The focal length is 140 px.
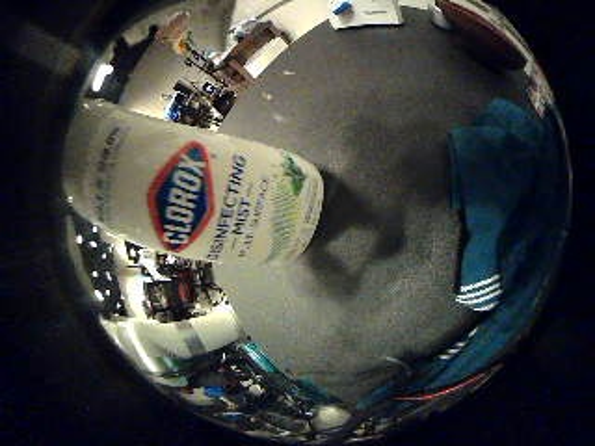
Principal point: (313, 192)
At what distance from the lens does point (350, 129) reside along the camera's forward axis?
141 millimetres

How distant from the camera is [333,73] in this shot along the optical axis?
173mm

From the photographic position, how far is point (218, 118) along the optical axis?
1976mm

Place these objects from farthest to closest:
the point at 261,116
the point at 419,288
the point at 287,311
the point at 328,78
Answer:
the point at 261,116 → the point at 328,78 → the point at 287,311 → the point at 419,288

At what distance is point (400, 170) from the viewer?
0.110 meters

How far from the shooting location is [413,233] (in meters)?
0.095

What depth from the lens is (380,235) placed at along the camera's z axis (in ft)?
0.348

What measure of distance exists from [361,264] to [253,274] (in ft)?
0.452

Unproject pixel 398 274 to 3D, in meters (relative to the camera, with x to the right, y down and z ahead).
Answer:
(0.067, 0.070, 0.092)

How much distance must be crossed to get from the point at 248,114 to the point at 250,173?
25.6cm

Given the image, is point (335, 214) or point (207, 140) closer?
point (207, 140)

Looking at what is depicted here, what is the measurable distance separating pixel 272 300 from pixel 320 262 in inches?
3.40

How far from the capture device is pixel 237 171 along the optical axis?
0.063 meters

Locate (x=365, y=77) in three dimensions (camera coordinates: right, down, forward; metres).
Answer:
(0.064, -0.147, 0.147)

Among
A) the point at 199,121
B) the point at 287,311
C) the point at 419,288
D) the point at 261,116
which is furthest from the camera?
the point at 199,121

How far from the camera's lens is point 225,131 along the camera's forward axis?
0.284 meters

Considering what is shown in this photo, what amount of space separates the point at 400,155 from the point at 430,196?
0.044m

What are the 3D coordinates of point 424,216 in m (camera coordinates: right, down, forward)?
(0.087, 0.023, 0.094)

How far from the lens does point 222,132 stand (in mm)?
293

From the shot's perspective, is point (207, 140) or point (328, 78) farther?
point (328, 78)

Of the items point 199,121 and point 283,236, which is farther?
point 199,121

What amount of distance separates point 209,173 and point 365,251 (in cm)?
12.1

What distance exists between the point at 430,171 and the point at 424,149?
2.1cm
